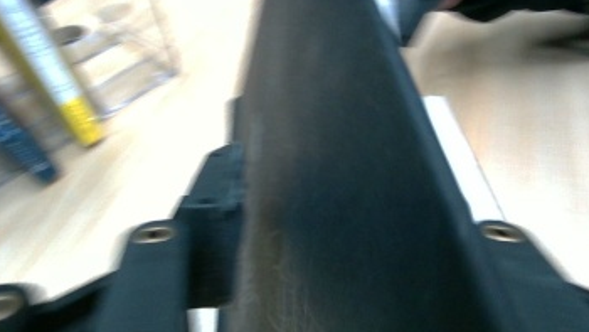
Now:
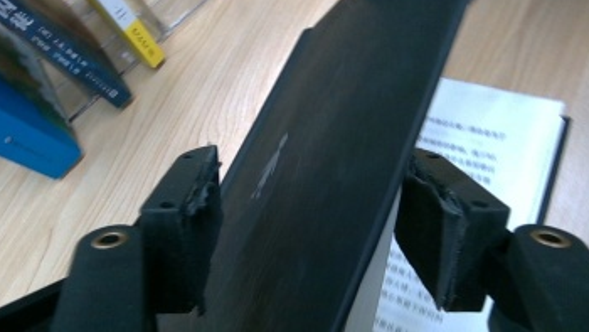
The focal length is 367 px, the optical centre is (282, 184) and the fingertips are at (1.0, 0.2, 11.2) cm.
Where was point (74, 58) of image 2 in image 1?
[1, 126]
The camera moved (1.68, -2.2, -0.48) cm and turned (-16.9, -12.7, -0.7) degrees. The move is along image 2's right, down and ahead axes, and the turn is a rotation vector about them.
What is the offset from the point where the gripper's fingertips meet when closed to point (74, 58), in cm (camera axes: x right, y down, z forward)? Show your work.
In image 1: (1, 126)
Lens distortion: small
Corrected for the turn = (1, 126) rotated by (16.9, 12.7, 0.7) degrees = (96, 19)
Parallax in y = 19 − 58 = -39 px
Pixels from centre = 19 − 184 = -165 px
Depth = (focal length × move down − pixels from centre × move ahead) ÷ parallax = (367 × (-2.2) − (-165) × (-0.48)) ÷ (-39) = (-807.4 − 79.2) ÷ (-39) = -886.6 ÷ (-39) = 22.7 cm
Right of the camera ≈ -13.0 cm
Down from the camera ≈ -7.9 cm
From the fingertips = (right, down, depth) − fingertips = (-13.0, -7.9, 22.7) − (1.0, 0.2, 11.2) = (-14.0, -8.1, 11.5) cm
Between the fingers? no
